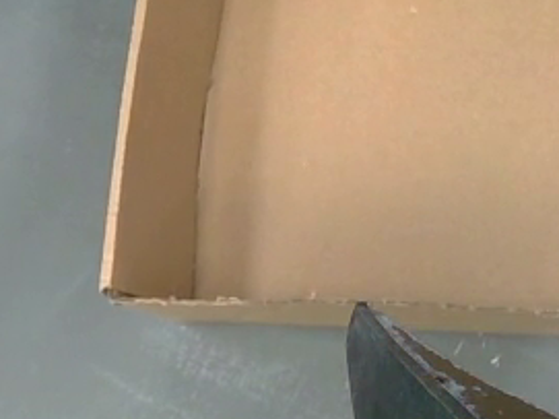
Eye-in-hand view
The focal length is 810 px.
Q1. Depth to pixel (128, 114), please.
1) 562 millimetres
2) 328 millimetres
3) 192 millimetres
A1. 2

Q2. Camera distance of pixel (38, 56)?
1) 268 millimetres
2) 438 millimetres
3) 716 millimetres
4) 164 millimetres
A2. 2

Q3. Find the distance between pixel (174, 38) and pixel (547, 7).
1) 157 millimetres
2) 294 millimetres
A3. 1

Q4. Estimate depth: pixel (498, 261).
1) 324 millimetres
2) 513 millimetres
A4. 1

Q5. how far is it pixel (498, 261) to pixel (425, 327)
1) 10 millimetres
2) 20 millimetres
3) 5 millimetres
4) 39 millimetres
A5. 4

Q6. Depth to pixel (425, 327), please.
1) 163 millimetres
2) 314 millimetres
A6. 2

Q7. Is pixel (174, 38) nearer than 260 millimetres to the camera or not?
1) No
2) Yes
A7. 1

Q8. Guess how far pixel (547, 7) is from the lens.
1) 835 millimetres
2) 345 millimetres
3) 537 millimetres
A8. 2

